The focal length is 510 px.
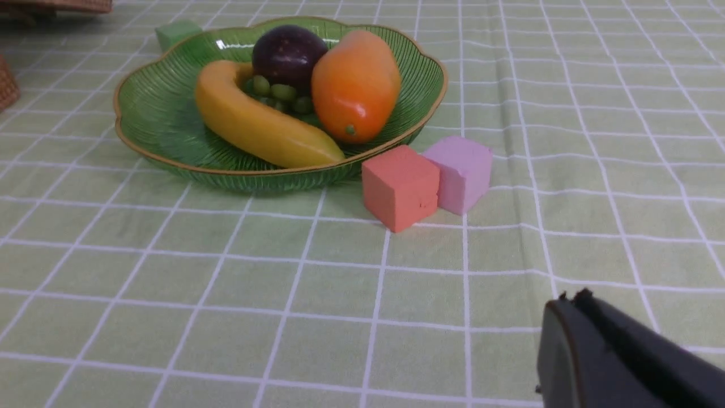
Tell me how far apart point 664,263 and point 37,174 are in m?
0.42

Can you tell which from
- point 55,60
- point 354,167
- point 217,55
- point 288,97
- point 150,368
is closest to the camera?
point 150,368

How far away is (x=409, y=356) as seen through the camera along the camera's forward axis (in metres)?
0.25

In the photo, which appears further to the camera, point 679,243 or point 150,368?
point 679,243

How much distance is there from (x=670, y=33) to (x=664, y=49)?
43mm

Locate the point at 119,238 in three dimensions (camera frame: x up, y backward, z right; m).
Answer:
(-0.016, -0.324, -0.159)

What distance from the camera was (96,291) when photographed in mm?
290

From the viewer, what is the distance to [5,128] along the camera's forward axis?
43.1cm

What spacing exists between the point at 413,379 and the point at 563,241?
0.431 feet

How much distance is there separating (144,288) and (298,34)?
21.9 centimetres

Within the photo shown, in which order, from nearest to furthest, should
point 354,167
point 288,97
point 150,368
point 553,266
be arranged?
point 150,368
point 553,266
point 354,167
point 288,97

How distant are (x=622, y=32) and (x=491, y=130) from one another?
24.7 centimetres

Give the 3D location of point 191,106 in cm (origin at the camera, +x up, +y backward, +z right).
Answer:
(8.9, -43.0, -15.2)

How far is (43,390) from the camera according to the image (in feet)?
0.80

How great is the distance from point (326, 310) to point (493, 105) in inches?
9.89

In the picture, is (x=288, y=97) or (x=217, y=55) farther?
(x=217, y=55)

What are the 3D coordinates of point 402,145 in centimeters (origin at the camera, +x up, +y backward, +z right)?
(4.5, -34.3, 2.0)

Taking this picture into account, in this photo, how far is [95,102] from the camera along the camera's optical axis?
461mm

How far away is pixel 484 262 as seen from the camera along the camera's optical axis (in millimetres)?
298

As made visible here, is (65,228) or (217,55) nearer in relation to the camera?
(65,228)

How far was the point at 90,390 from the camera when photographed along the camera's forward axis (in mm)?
243

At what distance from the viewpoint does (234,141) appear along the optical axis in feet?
1.22

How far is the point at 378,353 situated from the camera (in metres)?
0.25
